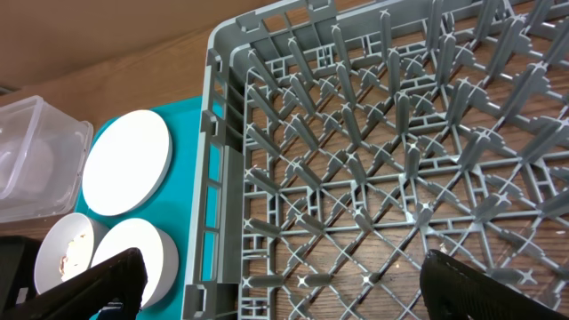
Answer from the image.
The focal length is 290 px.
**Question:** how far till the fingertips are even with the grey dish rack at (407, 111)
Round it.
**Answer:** 23 centimeters

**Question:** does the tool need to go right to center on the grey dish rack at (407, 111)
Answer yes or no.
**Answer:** yes

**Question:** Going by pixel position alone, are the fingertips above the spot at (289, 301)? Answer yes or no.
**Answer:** yes

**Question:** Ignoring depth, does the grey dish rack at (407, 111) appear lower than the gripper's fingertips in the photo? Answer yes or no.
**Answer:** no

